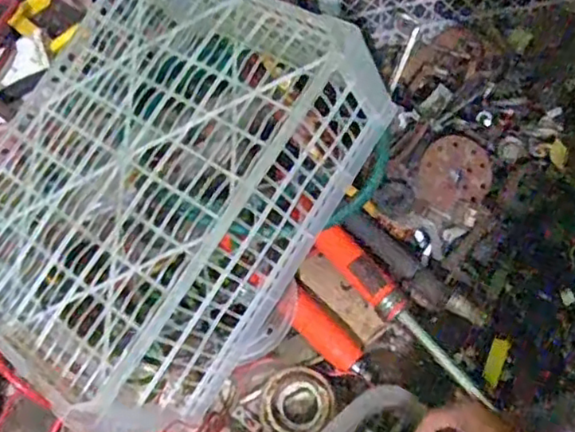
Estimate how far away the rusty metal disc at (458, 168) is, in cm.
76.4
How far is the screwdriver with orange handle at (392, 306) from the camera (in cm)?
72.8
